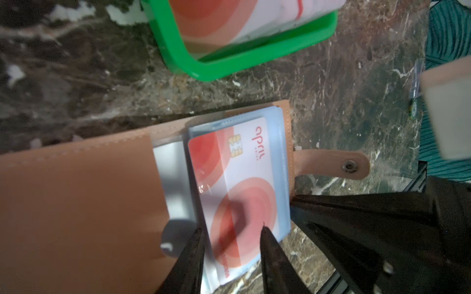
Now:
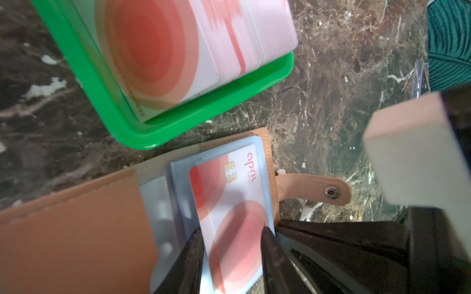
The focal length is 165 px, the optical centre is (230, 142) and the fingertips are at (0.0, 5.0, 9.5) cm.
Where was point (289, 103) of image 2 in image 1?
[310, 79]
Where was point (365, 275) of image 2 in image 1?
[396, 237]
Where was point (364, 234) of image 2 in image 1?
[389, 203]
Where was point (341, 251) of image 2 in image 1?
[367, 218]
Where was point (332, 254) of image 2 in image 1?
[356, 222]
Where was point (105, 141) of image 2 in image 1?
[134, 87]
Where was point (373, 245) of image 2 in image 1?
[399, 211]
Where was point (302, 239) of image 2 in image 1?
[322, 211]
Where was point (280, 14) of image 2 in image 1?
out of view
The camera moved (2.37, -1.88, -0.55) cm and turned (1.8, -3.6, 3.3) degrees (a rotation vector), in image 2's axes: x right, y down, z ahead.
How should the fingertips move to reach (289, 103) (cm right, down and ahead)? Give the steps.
Match in image 1: (310, 79)
Lens distortion: small
Without the rotation = (310, 79) rotated by (-1.8, 3.6, -3.3) degrees = (318, 78)
Parallax in x = 318 - 289 = 29 px
Pixels from centre = 318 - 230 = 88 px
Depth = (focal length · move right - pixels from centre · move ahead) / parallax = (165 · 2.37 - 88 · (-0.55)) / 29 = (391.05 - (-48.4)) / 29 = 439.45 / 29 = 15.2 cm
Right of the camera ≈ 5.3 cm
Down from the camera ≈ -3.4 cm
From the fingertips = (right, down, depth) - fingertips = (5.3, -3.4, 15.2) - (0.0, 5.0, 9.5) = (5.3, -8.4, 5.7) cm
Between the fingers? no
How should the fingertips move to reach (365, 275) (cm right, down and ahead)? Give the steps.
Match in image 1: (396, 237)
Lens distortion: small
Without the rotation = (396, 237) rotated by (-1.8, 3.6, -3.3) degrees = (428, 240)
Parallax in x = 428 - 365 = 63 px
Pixels from centre = 428 - 230 = 198 px
Depth = (focal length · move right - pixels from centre · move ahead) / parallax = (165 · 2.37 - 198 · (-0.55)) / 63 = (391.05 - (-108.9)) / 63 = 499.95 / 63 = 7.9 cm
Right of the camera ≈ 6.5 cm
Down from the camera ≈ 6.0 cm
From the fingertips = (right, down, depth) - fingertips = (6.5, 6.0, 7.9) - (0.0, 5.0, 9.5) = (6.5, 1.0, -1.6) cm
Between the fingers? no
